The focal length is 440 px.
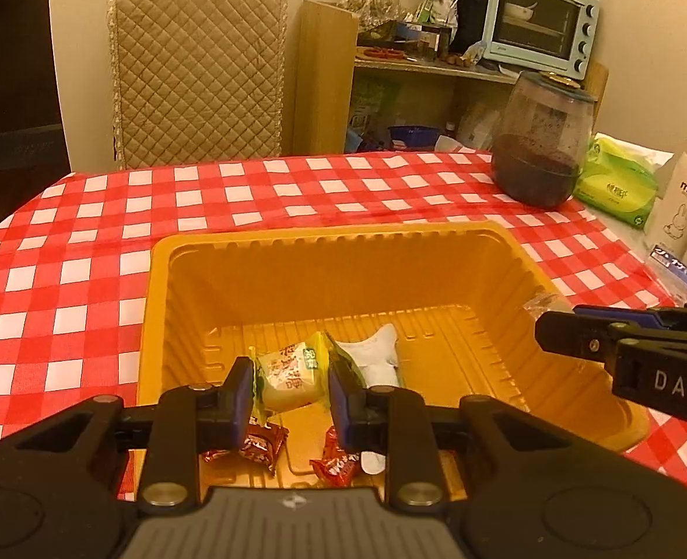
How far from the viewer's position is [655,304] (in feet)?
1.30

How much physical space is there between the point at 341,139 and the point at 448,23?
51.9 centimetres

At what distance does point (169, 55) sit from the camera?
864mm

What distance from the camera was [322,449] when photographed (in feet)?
0.81

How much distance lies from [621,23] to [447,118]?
2.384 ft

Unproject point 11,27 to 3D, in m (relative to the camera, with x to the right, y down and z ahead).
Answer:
(-2.047, -1.601, 1.791)

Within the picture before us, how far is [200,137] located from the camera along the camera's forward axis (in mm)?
1010

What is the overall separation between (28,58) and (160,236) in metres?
2.77

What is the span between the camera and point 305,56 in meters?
1.12

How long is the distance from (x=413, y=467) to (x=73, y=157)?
1.43 metres

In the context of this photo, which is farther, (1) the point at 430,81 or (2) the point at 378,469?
(1) the point at 430,81

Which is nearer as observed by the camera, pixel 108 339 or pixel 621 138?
pixel 108 339

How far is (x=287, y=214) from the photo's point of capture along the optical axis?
0.43 meters

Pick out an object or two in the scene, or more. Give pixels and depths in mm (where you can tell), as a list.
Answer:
- dark glass jar (540,145)
- white packet (377,353): 282 mm
- white Miffy bottle (686,192)
- quilted chair (197,75): 921 mm
- green tissue pack (616,180): 551 mm
- orange plastic tray (339,256): 313 mm

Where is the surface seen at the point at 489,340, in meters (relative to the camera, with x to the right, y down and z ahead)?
(0.119, 0.050, 0.336)

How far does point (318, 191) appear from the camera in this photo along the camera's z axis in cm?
48.4

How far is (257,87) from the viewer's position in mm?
995

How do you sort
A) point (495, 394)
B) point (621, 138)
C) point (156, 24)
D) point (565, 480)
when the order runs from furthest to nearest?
1. point (621, 138)
2. point (156, 24)
3. point (495, 394)
4. point (565, 480)
